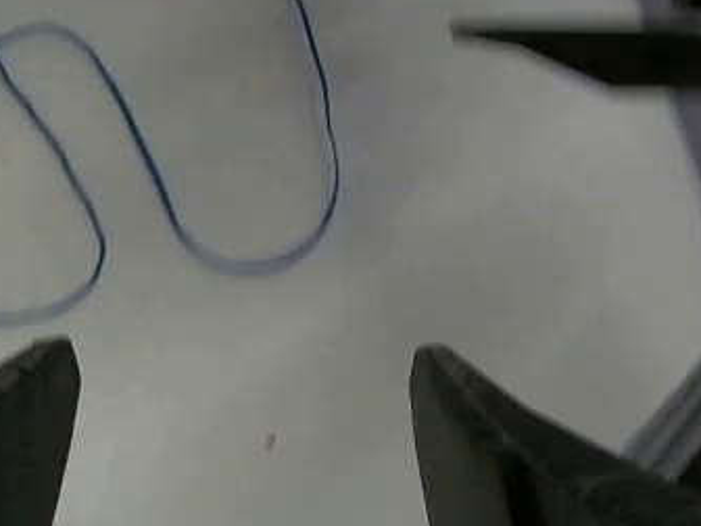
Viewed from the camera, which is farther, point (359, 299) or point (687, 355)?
point (687, 355)

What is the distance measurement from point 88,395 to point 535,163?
32.8cm

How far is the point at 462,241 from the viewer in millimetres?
468

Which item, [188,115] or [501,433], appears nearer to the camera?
[501,433]

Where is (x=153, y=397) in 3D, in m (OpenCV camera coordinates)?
(-0.079, 0.054, 0.323)

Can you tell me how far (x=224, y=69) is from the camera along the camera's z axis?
0.360 m

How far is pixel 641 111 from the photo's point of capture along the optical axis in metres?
0.629

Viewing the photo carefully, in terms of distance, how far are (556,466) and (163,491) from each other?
0.862ft

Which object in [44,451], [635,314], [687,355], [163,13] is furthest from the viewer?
[687,355]

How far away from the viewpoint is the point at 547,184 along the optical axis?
1.749 ft

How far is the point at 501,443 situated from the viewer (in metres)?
0.096

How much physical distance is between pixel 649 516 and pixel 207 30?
32.1 cm

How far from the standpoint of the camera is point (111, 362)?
1.020ft

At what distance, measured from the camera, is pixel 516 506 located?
0.085 m

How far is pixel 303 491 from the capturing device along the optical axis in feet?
1.227

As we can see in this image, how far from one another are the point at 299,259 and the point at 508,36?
0.454 ft

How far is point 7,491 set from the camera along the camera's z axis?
0.108 metres

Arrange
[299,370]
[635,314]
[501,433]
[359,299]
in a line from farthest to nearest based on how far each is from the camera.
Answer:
[635,314], [359,299], [299,370], [501,433]

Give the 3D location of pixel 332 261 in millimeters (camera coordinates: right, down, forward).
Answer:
(-9, 0, 398)

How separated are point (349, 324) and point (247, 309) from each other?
0.063 metres

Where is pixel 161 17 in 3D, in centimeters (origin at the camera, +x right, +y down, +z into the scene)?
(-8.0, -10.3, 33.9)

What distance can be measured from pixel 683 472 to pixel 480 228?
0.265m

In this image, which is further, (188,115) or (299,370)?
(299,370)
